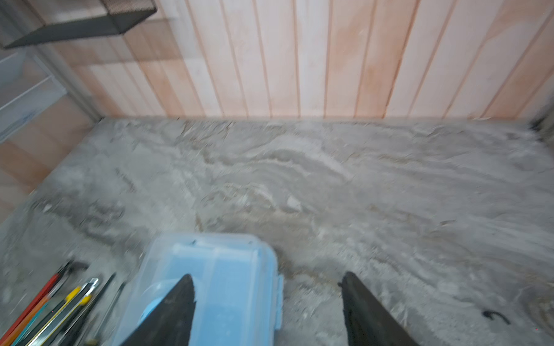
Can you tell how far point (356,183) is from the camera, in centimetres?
39.8cm

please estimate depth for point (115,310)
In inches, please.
12.6in

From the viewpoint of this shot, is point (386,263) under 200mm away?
no

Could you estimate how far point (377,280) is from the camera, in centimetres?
30.3cm

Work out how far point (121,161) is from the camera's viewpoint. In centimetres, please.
52.5cm

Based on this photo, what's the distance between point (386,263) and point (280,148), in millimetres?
283mm

